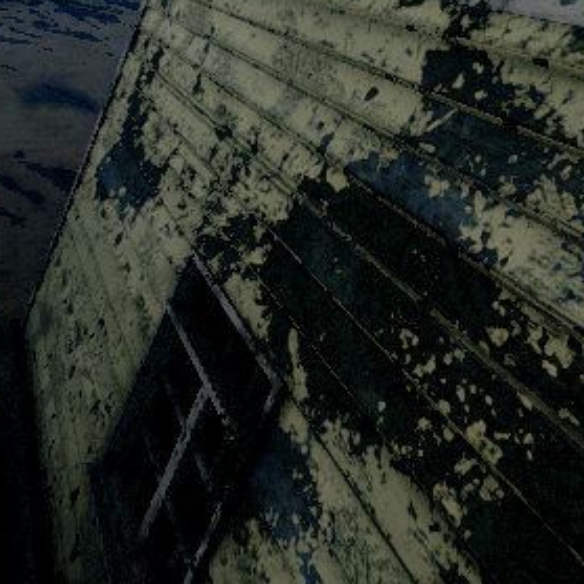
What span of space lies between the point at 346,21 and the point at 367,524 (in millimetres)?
2131

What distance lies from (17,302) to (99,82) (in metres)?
7.88

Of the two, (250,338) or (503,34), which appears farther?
(250,338)

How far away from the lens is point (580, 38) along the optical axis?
69.7 inches

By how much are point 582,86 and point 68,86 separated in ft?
50.1

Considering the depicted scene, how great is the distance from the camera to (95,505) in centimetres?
407

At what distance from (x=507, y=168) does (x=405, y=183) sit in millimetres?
496

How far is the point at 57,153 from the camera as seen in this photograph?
13.1 meters

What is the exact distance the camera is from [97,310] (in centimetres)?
524

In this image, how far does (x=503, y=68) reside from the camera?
6.69 feet

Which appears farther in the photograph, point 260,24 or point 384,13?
point 260,24

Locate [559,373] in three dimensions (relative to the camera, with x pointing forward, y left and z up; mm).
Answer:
(1674, -695, -209)

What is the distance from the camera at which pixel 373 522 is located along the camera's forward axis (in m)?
2.20

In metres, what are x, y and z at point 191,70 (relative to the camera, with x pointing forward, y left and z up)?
(4.74, 0.68, 1.58)

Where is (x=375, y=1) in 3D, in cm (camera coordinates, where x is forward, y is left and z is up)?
(279, -37, 128)

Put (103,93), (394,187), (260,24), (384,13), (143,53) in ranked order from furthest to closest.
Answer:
(103,93) > (143,53) > (260,24) > (384,13) > (394,187)

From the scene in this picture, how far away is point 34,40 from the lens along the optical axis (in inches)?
664

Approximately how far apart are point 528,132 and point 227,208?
2.07 meters

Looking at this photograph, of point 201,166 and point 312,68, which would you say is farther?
point 201,166

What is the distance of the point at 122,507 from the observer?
4043 millimetres

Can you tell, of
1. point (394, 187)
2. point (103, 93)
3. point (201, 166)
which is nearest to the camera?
point (394, 187)

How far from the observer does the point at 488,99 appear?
2058 millimetres

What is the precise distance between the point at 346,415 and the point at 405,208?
2.49 ft
